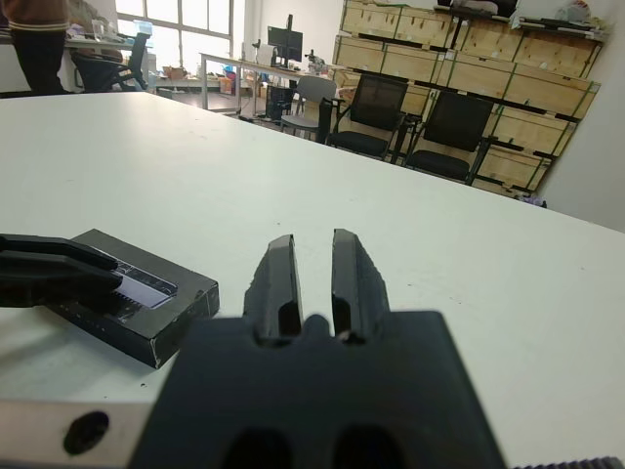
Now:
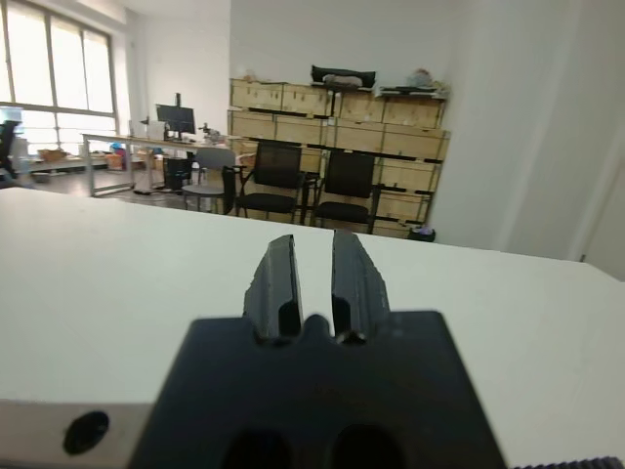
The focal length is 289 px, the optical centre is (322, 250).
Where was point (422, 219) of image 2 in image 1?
[533, 187]
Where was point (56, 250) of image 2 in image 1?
[171, 148]
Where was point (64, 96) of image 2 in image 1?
[188, 14]
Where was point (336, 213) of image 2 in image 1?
[431, 164]
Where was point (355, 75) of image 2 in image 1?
[492, 1]
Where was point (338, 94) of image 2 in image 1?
[465, 22]
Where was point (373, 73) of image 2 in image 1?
[514, 1]
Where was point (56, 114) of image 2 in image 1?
[180, 32]
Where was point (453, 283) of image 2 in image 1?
[548, 251]
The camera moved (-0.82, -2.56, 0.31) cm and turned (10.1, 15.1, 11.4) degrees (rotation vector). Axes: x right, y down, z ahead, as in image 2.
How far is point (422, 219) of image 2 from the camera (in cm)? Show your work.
Same point in image 1: (533, 187)
Lens distortion: small
Corrected for the turn = (533, 187) rotated by (-10.1, -15.1, -11.4) degrees = (421, 216)
Shift in y = 216 - 219 = -3 px, too small to triangulate
Depth by eye ≈ 267.2 cm
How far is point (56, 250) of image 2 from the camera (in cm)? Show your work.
Same point in image 1: (171, 148)
Lens distortion: small
Corrected for the turn = (171, 148) rotated by (-10.1, -15.1, -11.4) degrees = (49, 232)
Shift in y = 232 - 250 = -18 px
Pixels from centre = 232 - 250 = -18 px
Depth = (focal length × move down - pixels from centre × move ahead) / shift = (289 × (-2.56) - (-18) × 0.31) / (-18) = (-739.84 - (-5.58)) / (-18) = -734.26 / (-18) = 40.8 cm
